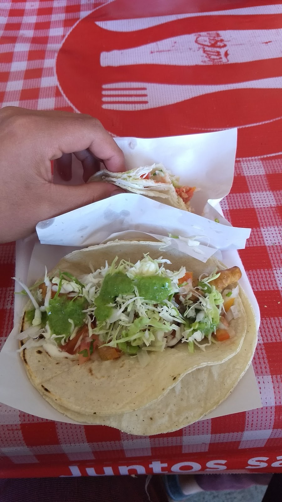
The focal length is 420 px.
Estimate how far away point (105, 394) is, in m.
0.245
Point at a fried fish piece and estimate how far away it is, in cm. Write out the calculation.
Position in the image: (227, 278)
Edge pixels: (211, 285), (240, 269)
Apparent span = sqrt((240 - 211)^2 + (285 - 269)^2) = 33 px
Real span ≈ 2.2 cm
Distance from the camera = focal length * real span / apparent span = 420 * 2.2 / 33 = 28.0 cm
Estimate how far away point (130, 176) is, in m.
0.310
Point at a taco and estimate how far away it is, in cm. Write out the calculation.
Position in the image: (128, 326)
Edge pixels: (22, 354), (241, 296)
Apparent span = sqrt((241 - 22)^2 + (354 - 296)^2) = 227 px
Real span ≈ 14.7 cm
Distance from the camera = focal length * real span / apparent span = 420 * 14.7 / 227 = 27.2 cm
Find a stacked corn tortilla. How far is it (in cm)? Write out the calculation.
Position in the image: (149, 384)
Edge pixels: (31, 380), (254, 348)
Apparent span = sqrt((254 - 31)^2 + (380 - 348)^2) = 225 px
Real span ≈ 13.5 cm
Distance from the camera = focal length * real span / apparent span = 420 * 13.5 / 225 = 25.2 cm
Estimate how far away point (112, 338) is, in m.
0.269
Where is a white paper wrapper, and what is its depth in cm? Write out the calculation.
Position in the image: (154, 215)
Edge pixels: (39, 237), (232, 171)
Apparent span = sqrt((232 - 39)^2 + (237 - 171)^2) = 204 px
Real span ≈ 14.4 cm
Distance from the camera = focal length * real span / apparent span = 420 * 14.4 / 204 = 29.6 cm
